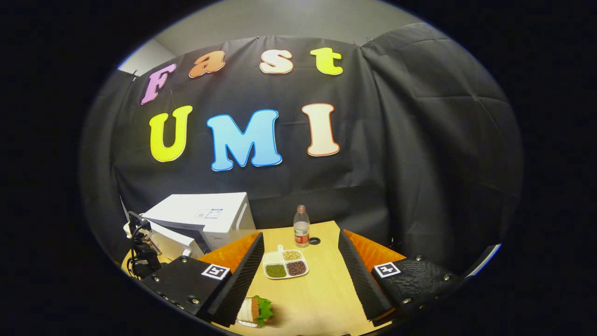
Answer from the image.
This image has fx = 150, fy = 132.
Compute the depth of the spot at pixel [332, 91] in camera coordinates. Give it in millimeters. Roughly is fine. Write numbers in words.
six hundred ninety millimetres
I need the depth offset of the spot at pixel [288, 59] relative to the spot at pixel [258, 278], please. Give it in millimeters. Roughly is fine. Write numbers in words.
two hundred forty-five millimetres
Which of the spot at pixel [364, 102] and the spot at pixel [180, 178] is the camera farther from?
the spot at pixel [364, 102]
Let me check the distance from the spot at pixel [299, 86] to the spot at pixel [288, 59]. Give it in millimeters. Roughly is fine. Write numbers in words.
two hundred thirty-one millimetres
Say the depth of the spot at pixel [299, 86]. Give it in millimeters. Roughly is fine. Write numbers in words.
six hundred fifty-seven millimetres
Need depth of the spot at pixel [400, 164] from the camera. Give it in millimeters. Roughly is fine. Write numbers in words.
six hundred millimetres
what's the real distance the spot at pixel [400, 164] to the spot at pixel [364, 102]
Give it in millimeters. Roughly is fine. Write numbers in words.
four hundred thirty-one millimetres
Measure how far the spot at pixel [258, 278] and the spot at pixel [180, 178] are from each other. Give it in millimeters. Roughly is fine. Write numbers in words.
six hundred thirty-two millimetres
